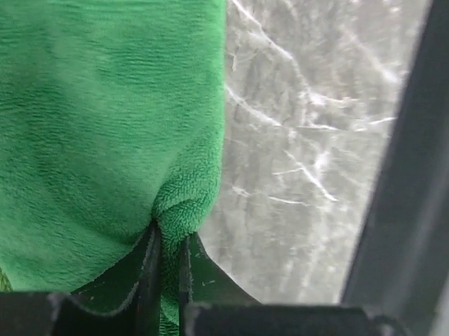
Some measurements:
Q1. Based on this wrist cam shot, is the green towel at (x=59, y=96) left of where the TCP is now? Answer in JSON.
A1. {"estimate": true}

